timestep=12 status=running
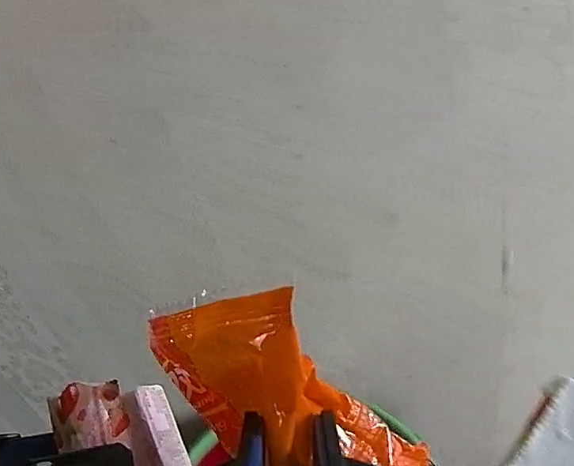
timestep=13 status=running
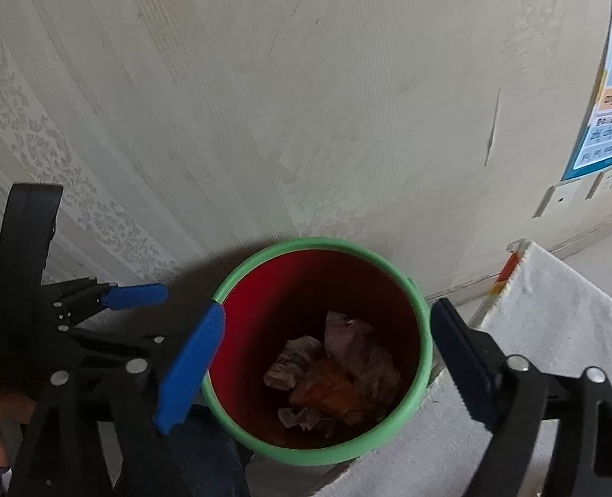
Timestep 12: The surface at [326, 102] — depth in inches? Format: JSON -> {"estimate_in": 13.5}
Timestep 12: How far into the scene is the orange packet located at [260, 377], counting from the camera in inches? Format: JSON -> {"estimate_in": 4.6}
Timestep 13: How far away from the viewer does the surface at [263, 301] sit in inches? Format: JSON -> {"estimate_in": 15.4}
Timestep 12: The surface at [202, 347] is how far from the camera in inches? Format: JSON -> {"estimate_in": 4.8}
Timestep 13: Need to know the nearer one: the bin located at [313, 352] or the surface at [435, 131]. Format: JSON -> {"estimate": "surface at [435, 131]"}
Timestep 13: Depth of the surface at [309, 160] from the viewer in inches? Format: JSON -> {"estimate_in": 11.4}
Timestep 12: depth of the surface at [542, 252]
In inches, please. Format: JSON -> {"estimate_in": 17.8}
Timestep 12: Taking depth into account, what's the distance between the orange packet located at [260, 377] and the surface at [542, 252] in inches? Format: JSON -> {"estimate_in": 16.9}
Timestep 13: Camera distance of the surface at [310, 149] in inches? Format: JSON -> {"estimate_in": 10.9}
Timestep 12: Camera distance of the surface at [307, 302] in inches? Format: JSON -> {"estimate_in": 17.0}
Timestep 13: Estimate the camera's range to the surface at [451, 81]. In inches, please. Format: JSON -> {"estimate_in": 8.8}
